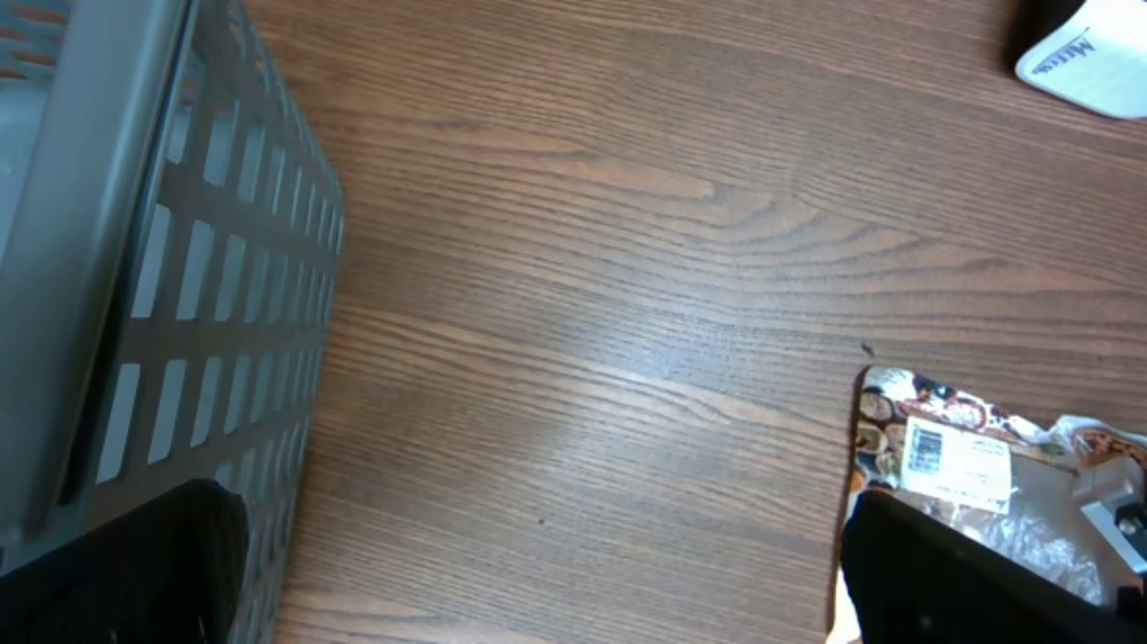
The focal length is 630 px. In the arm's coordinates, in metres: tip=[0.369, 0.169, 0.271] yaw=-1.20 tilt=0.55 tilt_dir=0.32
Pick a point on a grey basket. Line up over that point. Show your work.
Grey basket: pixel (129, 193)
Where the gripper would land: (522, 400)
Error right in the picture ~ -0.069 m
Error up in the picture ~ 0.052 m
Picture right, in the arm's axes = (cos(yaw), sin(yaw)) = (cos(-1.20), sin(-1.20)) = (0.362, -0.932)
Picture up, in the arm's axes = (-sin(yaw), cos(yaw)) = (0.932, 0.362)
Move = error right * picture right + error up * picture up = -0.069 * (0.362, -0.932) + 0.052 * (0.932, 0.362) = (0.023, 0.083) m
Goal = tip + move = (0.369, 0.169) + (0.023, 0.083) = (0.392, 0.252) m
Distance to move = sqrt(0.023**2 + 0.083**2) = 0.086 m
Lined up already (within 0.02 m)? 0.086 >= 0.02, so no
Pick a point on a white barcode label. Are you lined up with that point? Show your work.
White barcode label: pixel (957, 462)
Where the gripper would land: (522, 400)
Error right in the picture ~ 0.258 m
Error up in the picture ~ -0.036 m
Picture right, in the arm's axes = (cos(yaw), sin(yaw)) = (cos(-1.20), sin(-1.20)) = (0.362, -0.932)
Picture up, in the arm's axes = (-sin(yaw), cos(yaw)) = (0.932, 0.362)
Move = error right * picture right + error up * picture up = 0.258 * (0.362, -0.932) + (-0.036) * (0.932, 0.362) = (0.060, -0.253) m
Goal = tip + move = (0.369, 0.169) + (0.060, -0.253) = (0.429, -0.084) m
Distance to move = sqrt(0.060**2 + (-0.253)**2) = 0.260 m
Lined up (within 0.02 m)? 0.260 >= 0.02, so no
